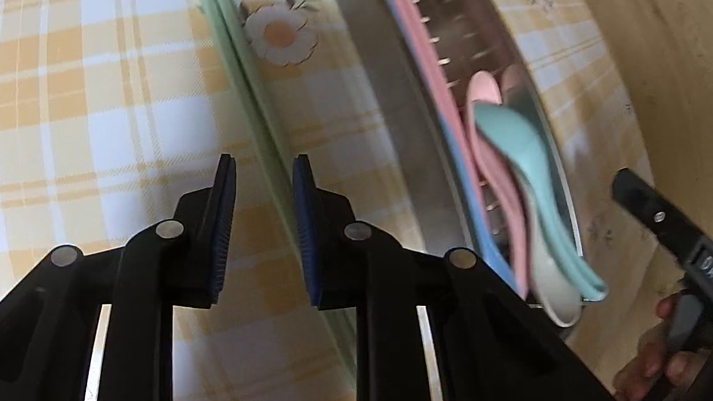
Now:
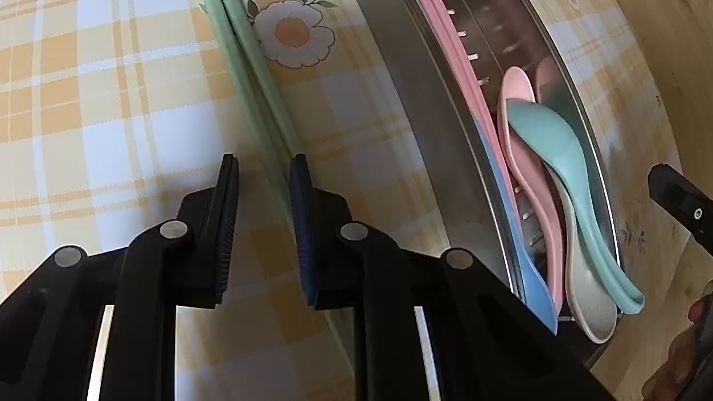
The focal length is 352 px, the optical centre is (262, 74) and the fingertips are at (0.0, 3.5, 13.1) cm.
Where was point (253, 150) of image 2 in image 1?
[244, 139]
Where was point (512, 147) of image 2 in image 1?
[477, 144]
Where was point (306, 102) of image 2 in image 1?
[290, 97]
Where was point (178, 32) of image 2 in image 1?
[177, 29]
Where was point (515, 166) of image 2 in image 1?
[480, 162]
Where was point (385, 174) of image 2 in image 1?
[360, 164]
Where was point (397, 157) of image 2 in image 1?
[372, 149]
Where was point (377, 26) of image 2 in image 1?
[357, 31]
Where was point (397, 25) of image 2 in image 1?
[375, 30]
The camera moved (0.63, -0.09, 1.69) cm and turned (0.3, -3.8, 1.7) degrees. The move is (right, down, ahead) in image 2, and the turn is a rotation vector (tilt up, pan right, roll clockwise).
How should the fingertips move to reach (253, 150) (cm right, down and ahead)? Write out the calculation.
Same point in image 1: (244, 139)
Lens distortion: small
With the camera's turn undone = (244, 139) rotated by (-0.3, 3.8, -1.7) degrees = (269, 141)
Shift in x = 269 - 253 = 16 px
Pixels from centre = 269 - 262 = 7 px
Depth = (focal length * move right - pixels from centre * move ahead) / shift = (352 * 0.63 - 7 * 1.69) / 16 = (221.76 - 11.83) / 16 = 209.93 / 16 = 13.1 cm
Right of the camera = (x - centre x) * depth / focal length = (253 - 262) * 13.1 / 352 = -0.3 cm
Down from the camera = (y - centre y) * depth / focal length = (150 - 74) * 13.1 / 352 = 2.8 cm
From the fingertips = (right, down, depth) - fingertips = (-0.3, 2.8, 13.1) - (0.0, 3.5, 13.1) = (-0.3, -0.7, 0.0) cm
If I closed now, would that point be between the fingertips? yes
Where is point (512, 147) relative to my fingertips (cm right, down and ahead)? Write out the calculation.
Same point in image 1: (477, 144)
Lens distortion: too large to triangulate
Depth by eye ~ 13.8 cm
Right of the camera ~ 12.3 cm
Down from the camera ~ 3.6 cm
From the fingertips = (right, down, depth) - fingertips = (12.3, 3.6, 13.8) - (0.0, 3.5, 13.1) = (12.3, 0.1, 0.7) cm
If I closed now, would that point be between the fingertips? no
